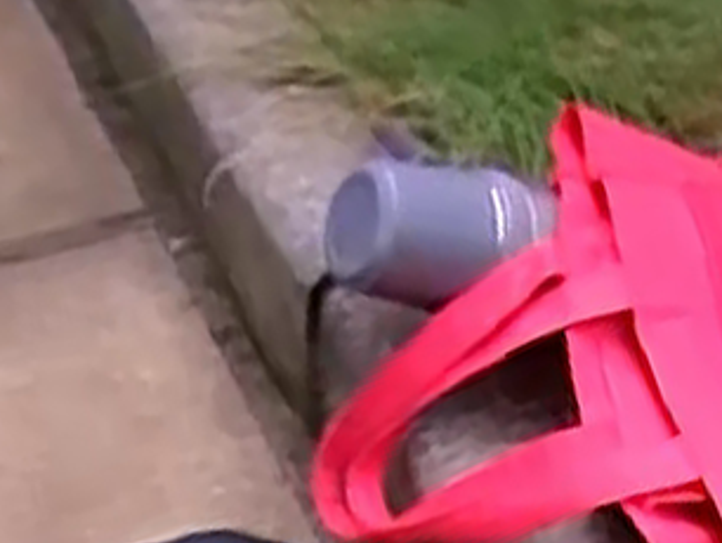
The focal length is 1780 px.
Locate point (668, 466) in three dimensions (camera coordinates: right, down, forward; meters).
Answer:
(0.137, 0.087, 0.785)

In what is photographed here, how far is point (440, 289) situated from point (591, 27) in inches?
13.69

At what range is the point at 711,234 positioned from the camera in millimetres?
876

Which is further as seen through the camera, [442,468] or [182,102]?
[182,102]

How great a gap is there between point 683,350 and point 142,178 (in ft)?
1.69

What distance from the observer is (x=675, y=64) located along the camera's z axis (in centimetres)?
110.5

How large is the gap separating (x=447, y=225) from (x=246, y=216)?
22.7 cm

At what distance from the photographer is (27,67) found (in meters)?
1.30

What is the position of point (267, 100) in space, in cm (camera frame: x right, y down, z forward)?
(-5.4, -10.0, 104.7)

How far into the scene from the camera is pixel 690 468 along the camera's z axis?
78.2cm

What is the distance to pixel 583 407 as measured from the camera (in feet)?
2.62

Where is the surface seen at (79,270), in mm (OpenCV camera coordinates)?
(-177, -1, 1144)

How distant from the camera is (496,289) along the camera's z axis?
2.722ft

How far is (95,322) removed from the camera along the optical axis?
1.11 meters

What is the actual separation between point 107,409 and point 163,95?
0.20 metres

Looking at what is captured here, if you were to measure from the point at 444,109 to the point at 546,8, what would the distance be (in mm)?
192

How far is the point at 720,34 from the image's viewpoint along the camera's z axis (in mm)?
1112

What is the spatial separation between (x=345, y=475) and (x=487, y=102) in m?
0.26

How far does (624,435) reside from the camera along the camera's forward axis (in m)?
0.79
